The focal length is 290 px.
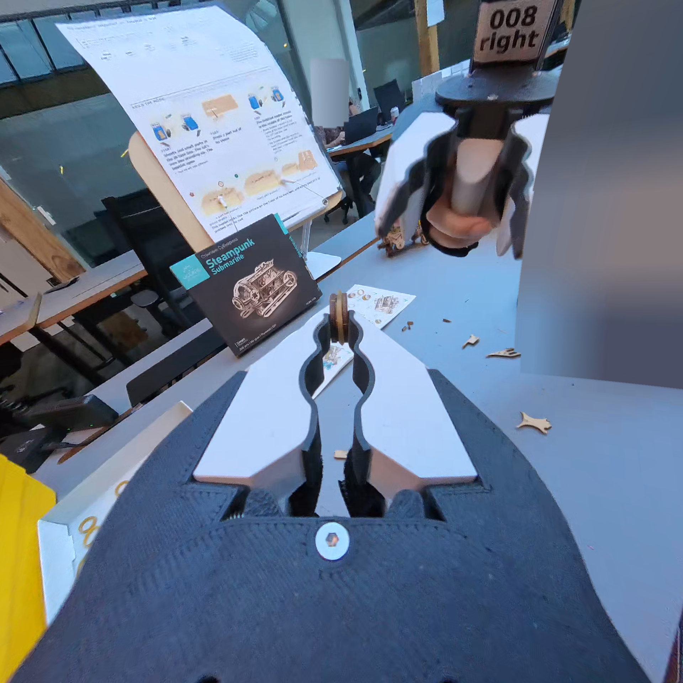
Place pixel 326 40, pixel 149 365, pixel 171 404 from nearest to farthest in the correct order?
pixel 171 404, pixel 149 365, pixel 326 40

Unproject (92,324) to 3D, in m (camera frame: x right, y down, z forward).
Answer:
(-1.267, -0.088, 1.459)

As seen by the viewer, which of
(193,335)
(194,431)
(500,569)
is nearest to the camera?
(500,569)

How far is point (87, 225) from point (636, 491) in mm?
4386

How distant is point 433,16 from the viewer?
3.51 metres

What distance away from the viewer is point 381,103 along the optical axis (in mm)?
3350

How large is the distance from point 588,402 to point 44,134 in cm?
443.7

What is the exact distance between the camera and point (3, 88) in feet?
8.29

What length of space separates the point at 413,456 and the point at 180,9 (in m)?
0.85

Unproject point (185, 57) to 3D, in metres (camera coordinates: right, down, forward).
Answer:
(-0.259, -0.472, 0.476)

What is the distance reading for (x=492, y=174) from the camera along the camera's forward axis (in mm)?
187

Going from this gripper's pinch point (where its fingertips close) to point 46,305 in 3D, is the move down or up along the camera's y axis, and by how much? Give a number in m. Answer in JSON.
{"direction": "up", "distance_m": 0.171}

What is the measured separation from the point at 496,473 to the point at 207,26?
31.31 inches

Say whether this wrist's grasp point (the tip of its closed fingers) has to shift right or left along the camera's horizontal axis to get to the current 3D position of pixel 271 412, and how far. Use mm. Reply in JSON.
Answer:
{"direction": "left", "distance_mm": 19}

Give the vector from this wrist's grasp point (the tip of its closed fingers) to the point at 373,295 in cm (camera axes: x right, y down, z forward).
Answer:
(6.0, -7.0, 37.3)

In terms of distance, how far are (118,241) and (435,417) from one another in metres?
2.80

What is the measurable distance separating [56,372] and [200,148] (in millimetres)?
3214

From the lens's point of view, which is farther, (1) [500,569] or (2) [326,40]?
(2) [326,40]

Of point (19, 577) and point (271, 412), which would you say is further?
point (19, 577)

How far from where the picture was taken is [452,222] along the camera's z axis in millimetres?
212

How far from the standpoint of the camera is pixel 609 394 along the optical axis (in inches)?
10.62

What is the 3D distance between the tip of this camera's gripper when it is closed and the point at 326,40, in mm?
5912

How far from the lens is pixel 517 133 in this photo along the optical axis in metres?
0.15

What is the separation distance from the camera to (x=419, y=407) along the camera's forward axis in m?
0.08

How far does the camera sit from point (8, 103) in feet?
8.40

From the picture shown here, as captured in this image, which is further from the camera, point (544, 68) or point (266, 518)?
point (544, 68)

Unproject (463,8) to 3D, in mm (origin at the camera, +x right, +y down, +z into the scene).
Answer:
(2043, -5571, 4792)
